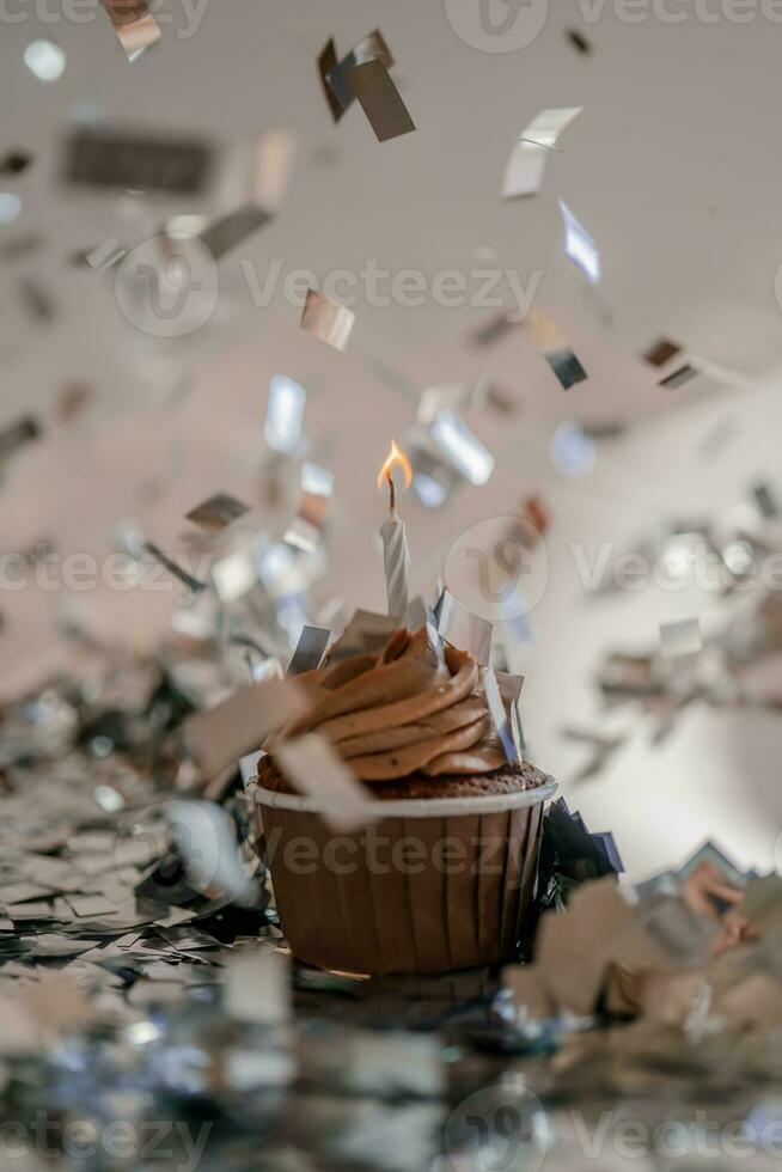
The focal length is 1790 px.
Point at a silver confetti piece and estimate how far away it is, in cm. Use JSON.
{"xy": [463, 628], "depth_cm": 41.0}
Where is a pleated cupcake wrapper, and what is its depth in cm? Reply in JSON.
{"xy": [414, 892], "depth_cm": 37.9}
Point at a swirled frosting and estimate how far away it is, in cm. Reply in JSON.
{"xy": [402, 710], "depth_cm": 38.0}
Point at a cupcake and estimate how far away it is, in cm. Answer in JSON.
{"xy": [415, 816], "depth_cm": 37.3}
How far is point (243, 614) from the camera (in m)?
0.614
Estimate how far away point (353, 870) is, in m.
0.380
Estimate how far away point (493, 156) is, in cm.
59.9
